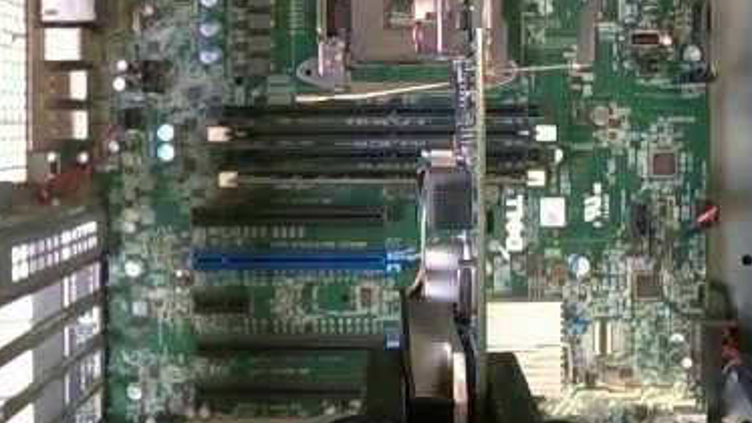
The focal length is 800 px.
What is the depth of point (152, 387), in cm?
37.5
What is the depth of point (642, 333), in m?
0.371
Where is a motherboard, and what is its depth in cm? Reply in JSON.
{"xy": [273, 83], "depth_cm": 37.2}
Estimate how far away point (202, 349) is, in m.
0.367
